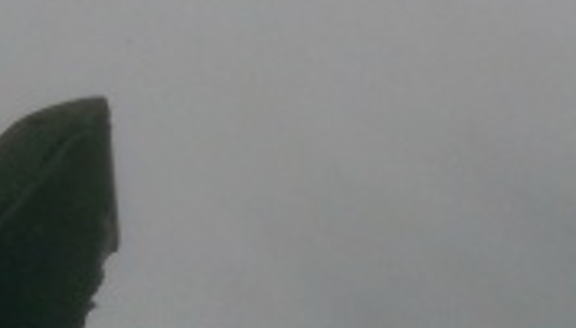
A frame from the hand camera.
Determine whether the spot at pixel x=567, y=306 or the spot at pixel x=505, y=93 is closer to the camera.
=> The spot at pixel x=567, y=306
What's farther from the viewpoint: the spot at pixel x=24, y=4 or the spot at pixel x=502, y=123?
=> The spot at pixel x=24, y=4
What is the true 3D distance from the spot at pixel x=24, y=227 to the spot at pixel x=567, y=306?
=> Approximately 16.6 cm
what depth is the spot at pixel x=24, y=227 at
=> Approximately 7.3 cm
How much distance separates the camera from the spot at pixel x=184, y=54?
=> Approximately 26.8 cm
